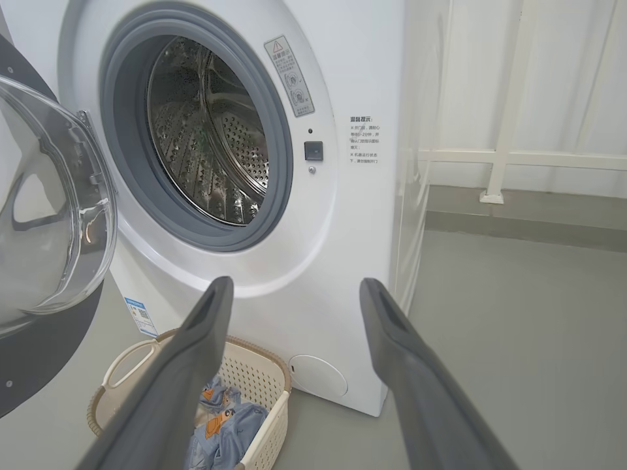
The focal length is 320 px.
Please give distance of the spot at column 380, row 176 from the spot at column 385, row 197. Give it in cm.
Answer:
Roughly 2.3cm.
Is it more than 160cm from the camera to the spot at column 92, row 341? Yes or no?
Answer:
No.
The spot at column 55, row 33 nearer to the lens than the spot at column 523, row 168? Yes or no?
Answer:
Yes.
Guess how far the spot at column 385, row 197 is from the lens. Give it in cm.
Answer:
Roughly 33.5cm.
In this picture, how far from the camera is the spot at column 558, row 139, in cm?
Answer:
Roughly 93.5cm.
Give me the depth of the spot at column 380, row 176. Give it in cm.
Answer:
Roughly 32.6cm.
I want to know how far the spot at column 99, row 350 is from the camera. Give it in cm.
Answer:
Roughly 69.8cm.
